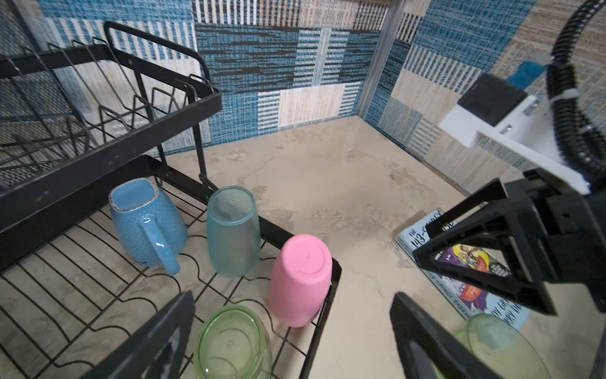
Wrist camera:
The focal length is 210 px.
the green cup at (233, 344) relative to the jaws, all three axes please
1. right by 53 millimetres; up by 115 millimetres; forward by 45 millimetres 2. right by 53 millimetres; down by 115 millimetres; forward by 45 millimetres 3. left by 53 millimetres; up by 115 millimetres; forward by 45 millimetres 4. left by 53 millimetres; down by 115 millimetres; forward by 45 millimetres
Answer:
4. left by 53 millimetres; down by 115 millimetres; forward by 45 millimetres
